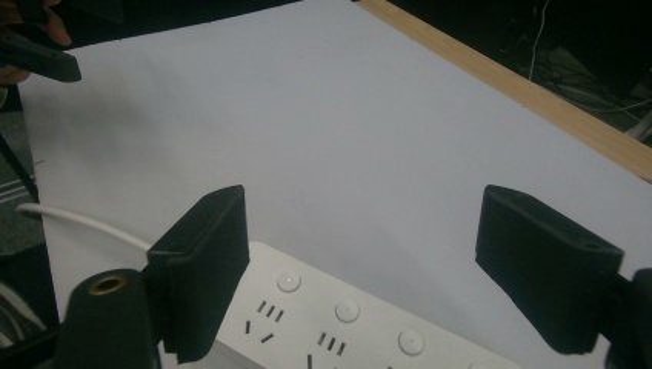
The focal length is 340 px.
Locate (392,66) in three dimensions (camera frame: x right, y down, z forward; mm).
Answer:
(94, -164, 465)

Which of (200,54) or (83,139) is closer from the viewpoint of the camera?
(83,139)

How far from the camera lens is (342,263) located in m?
0.266

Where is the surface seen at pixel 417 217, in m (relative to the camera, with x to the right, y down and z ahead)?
(0.082, 0.030, 0.299)

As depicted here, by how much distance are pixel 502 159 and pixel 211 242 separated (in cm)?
35.7

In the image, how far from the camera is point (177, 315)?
65mm

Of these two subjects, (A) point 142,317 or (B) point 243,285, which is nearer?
(A) point 142,317

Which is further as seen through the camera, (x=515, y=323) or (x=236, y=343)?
(x=515, y=323)

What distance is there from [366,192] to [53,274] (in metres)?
0.257

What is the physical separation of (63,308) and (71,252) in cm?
4.5

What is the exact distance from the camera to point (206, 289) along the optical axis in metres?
0.069

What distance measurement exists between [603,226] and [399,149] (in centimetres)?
19.9

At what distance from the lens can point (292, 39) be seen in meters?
0.503

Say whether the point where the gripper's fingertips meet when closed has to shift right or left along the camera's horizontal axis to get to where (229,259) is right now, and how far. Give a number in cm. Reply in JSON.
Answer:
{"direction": "left", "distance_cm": 3.2}

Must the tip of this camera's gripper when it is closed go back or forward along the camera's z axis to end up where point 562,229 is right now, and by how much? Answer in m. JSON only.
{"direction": "back", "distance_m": 0.040}

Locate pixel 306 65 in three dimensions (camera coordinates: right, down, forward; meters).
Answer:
(-0.025, -0.162, 0.455)

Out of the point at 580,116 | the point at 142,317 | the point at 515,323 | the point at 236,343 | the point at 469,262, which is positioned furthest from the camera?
the point at 580,116

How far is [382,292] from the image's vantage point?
0.251 metres

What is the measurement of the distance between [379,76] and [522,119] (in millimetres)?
184

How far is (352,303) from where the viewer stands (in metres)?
0.211

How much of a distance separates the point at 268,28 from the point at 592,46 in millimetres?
1856

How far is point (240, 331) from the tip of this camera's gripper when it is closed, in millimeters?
131

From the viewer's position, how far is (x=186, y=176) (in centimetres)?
31.5

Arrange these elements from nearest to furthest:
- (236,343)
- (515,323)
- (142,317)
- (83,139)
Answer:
(142,317) → (236,343) → (515,323) → (83,139)

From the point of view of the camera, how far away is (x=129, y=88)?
398 mm

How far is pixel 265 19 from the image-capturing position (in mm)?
541

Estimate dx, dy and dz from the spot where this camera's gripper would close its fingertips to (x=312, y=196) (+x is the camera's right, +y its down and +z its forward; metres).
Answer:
(-0.020, 0.004, 0.196)
